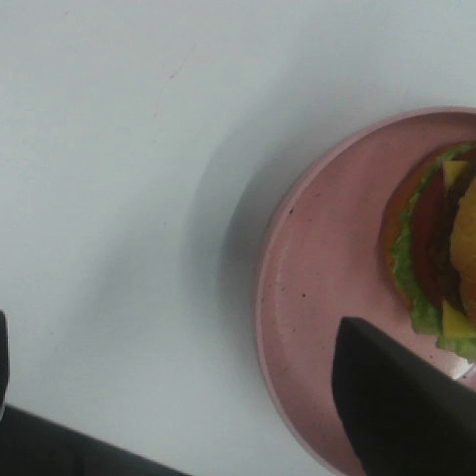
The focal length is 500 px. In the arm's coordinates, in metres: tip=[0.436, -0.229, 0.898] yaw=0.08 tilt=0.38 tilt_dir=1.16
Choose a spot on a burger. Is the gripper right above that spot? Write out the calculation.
Burger: pixel (450, 249)
Where the gripper would land: (124, 274)
Error right in the picture: about 0.148 m
Error up in the picture: about 0.015 m
Picture right, in the arm's axes = (cos(yaw), sin(yaw)) = (cos(0.08), sin(0.08)) = (0.997, 0.080)
Picture up, in the arm's axes = (-sin(yaw), cos(yaw)) = (-0.080, 0.997)
Move = error right * picture right + error up * picture up = 0.148 * (0.997, 0.080) + 0.015 * (-0.080, 0.997) = (0.146, 0.027) m
New position = tip + move = (0.436, -0.229) + (0.146, 0.027) = (0.582, -0.202) m
Distance to move = sqrt(0.146^2 + 0.027^2) = 0.148 m
Lined up (within 0.02 m)? 0.148 >= 0.02, so no
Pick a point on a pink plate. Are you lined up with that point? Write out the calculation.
Pink plate: pixel (316, 298)
Where the gripper would land: (124, 274)
Error right in the picture: about 0.099 m
Error up in the picture: about -0.014 m
Picture right, in the arm's axes = (cos(yaw), sin(yaw)) = (cos(0.08), sin(0.08)) = (0.997, 0.080)
Picture up, in the arm's axes = (-sin(yaw), cos(yaw)) = (-0.080, 0.997)
Move = error right * picture right + error up * picture up = 0.099 * (0.997, 0.080) + (-0.014) * (-0.080, 0.997) = (0.100, -0.006) m
New position = tip + move = (0.436, -0.229) + (0.100, -0.006) = (0.536, -0.235) m
Distance to move = sqrt(0.100^2 + (-0.006)^2) = 0.100 m
Lined up (within 0.02 m)? 0.100 >= 0.02, so no
